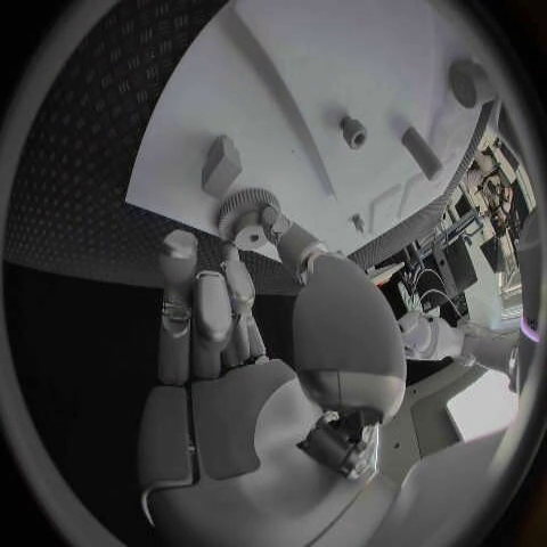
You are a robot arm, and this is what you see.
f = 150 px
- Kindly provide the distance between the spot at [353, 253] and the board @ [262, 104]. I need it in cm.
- 37 cm
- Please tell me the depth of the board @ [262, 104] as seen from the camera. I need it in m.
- 0.07 m
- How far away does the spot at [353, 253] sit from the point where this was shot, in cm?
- 36 cm
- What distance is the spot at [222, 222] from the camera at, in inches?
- 5 in
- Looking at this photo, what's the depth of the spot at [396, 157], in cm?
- 10 cm
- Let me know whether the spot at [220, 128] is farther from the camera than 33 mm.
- Yes
